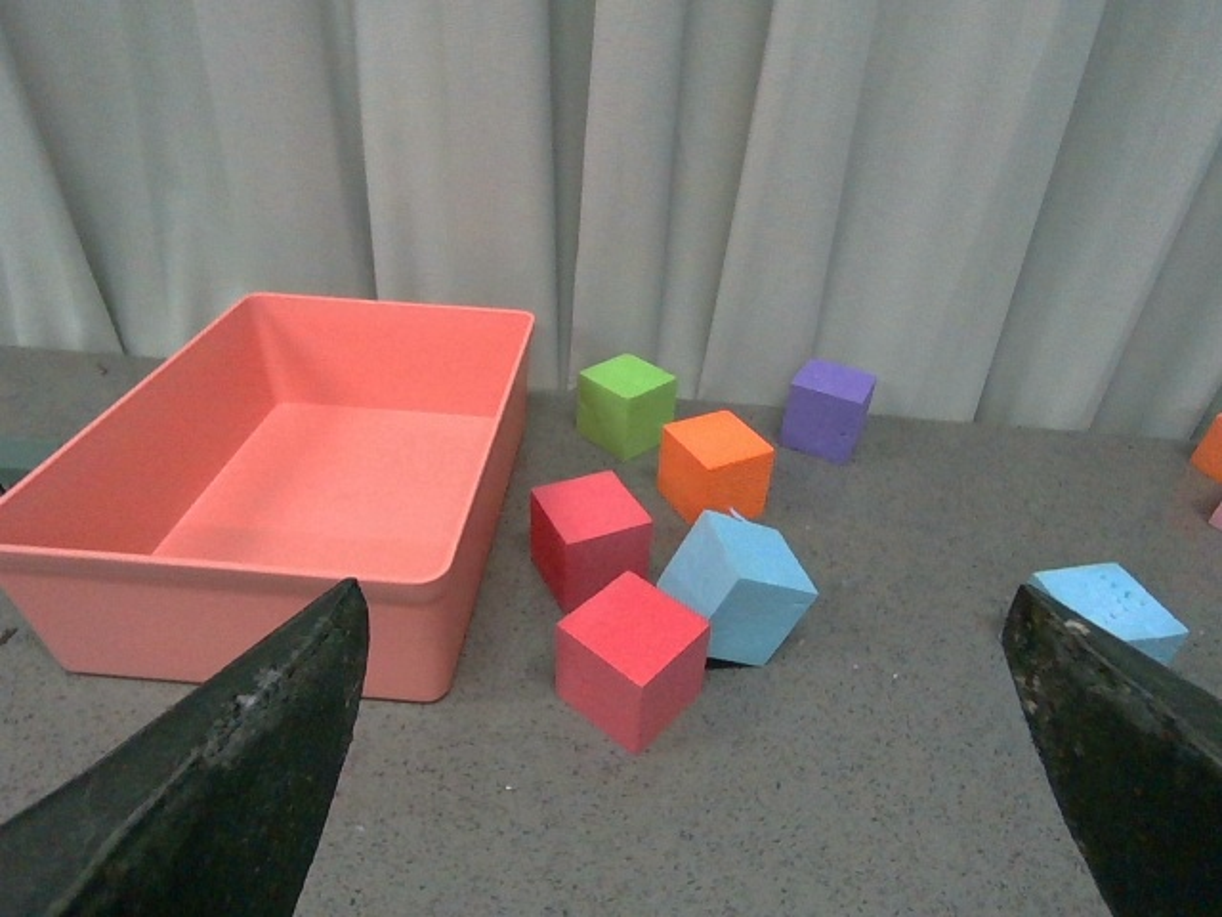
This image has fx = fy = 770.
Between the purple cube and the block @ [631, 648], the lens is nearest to the block.
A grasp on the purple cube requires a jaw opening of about 2.6 inches.
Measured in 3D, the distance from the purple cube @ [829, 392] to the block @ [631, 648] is 13.0 inches.
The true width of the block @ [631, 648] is 3.3 inches.
